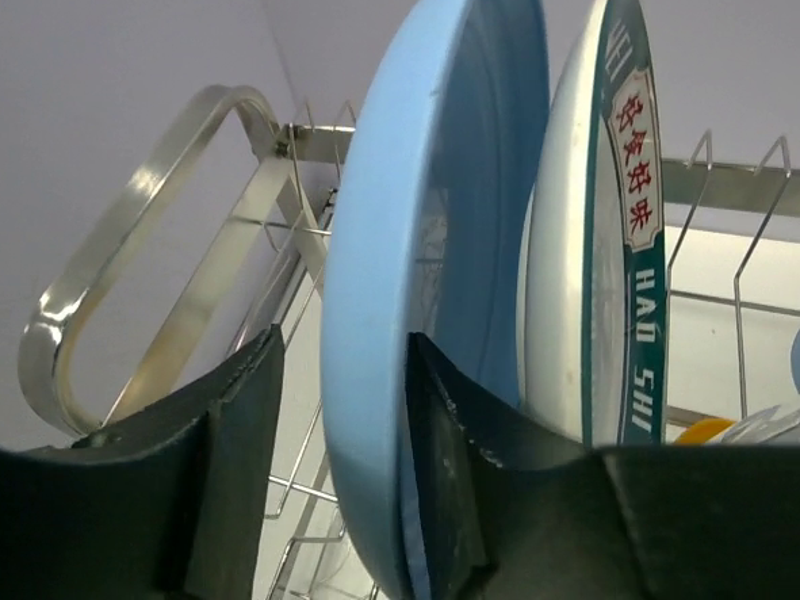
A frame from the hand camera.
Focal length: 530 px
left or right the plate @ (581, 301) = right
